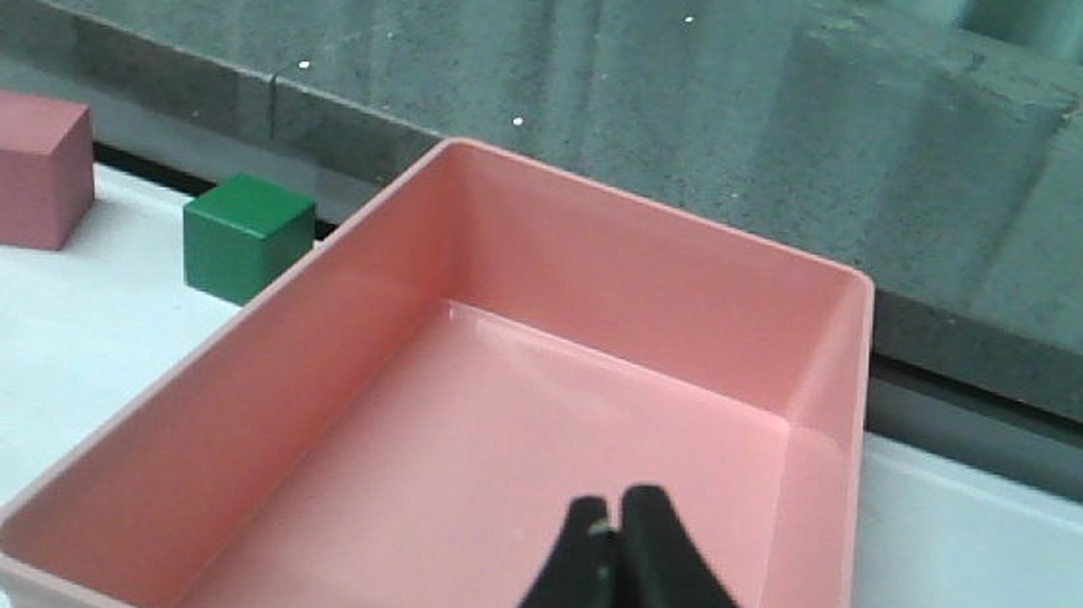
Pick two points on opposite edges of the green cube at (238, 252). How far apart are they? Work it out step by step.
Physical size ≈ 6.8 cm
Opposite edges: (224, 298), (263, 179)
Size in pixels = √((263 - 224)² + (298 - 179)²) = 125 px
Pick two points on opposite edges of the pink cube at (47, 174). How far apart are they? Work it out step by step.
Physical size ≈ 8.2 cm
Opposite edges: (47, 99), (47, 248)
Size in pixels = 248 - 99 = 149 px
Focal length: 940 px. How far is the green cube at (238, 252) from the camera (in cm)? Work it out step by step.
Depth = focal length × physical size / size in pixels = 940 × 6.8 / 125 = 51.1 cm
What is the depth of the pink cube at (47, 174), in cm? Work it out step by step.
Depth = focal length × physical size / size in pixels = 940 × 8.2 / 149 = 51.7 cm
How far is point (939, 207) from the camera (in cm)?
59.5
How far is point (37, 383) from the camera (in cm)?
43.5
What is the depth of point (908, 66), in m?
0.838
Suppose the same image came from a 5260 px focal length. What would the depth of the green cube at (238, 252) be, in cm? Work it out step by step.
Depth = focal length × physical size / size in pixels = 5260 × 6.8 / 125 = 286.1 cm
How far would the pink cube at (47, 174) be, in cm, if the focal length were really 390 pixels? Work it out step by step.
Depth = focal length × physical size / size in pixels = 390 × 8.2 / 149 = 21.5 cm
